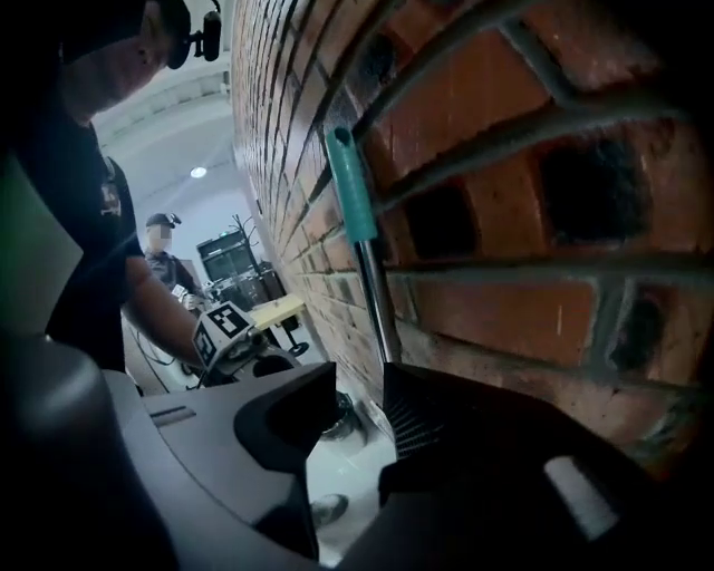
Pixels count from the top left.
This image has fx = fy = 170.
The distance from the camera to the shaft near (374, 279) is 13.1 centimetres.
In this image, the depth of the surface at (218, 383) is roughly 17.9 centimetres.
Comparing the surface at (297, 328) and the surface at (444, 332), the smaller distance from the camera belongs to the surface at (444, 332).
